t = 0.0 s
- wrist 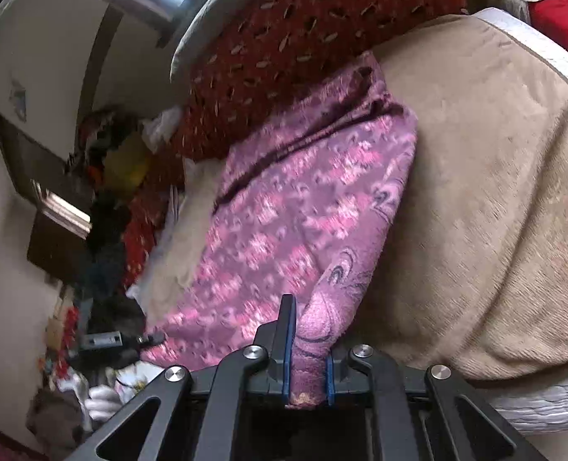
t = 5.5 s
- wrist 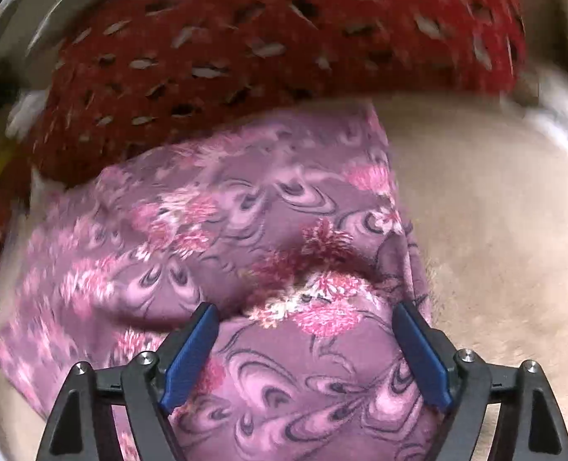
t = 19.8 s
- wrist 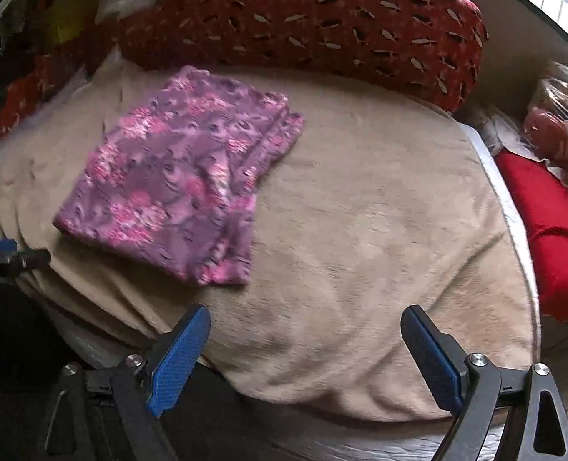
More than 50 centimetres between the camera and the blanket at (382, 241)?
No.
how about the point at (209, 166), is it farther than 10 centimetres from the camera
Yes.
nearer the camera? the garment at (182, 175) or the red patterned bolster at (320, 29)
The nearer one is the garment.
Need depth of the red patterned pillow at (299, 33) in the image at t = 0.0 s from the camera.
Looks like 46.3 centimetres.
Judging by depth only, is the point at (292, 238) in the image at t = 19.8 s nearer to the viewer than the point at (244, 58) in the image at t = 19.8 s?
Yes.
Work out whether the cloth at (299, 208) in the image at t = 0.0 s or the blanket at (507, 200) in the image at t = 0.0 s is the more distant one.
That would be the cloth.
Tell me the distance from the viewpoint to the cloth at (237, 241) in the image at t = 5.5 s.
Maybe 12.6 centimetres.
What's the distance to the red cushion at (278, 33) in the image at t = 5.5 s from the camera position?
It's about 23.4 centimetres away.
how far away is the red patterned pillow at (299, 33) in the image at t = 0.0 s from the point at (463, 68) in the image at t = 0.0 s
About 39.9 centimetres apart.
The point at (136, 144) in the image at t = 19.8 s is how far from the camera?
Estimated at 28.4 centimetres.
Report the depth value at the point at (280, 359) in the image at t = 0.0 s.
About 7.8 centimetres.
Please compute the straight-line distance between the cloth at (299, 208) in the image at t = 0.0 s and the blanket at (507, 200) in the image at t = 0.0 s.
Close to 24.8 centimetres.
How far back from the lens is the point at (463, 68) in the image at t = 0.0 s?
Around 21.7 centimetres.
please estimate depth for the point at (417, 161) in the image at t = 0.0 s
22.5 centimetres or so.
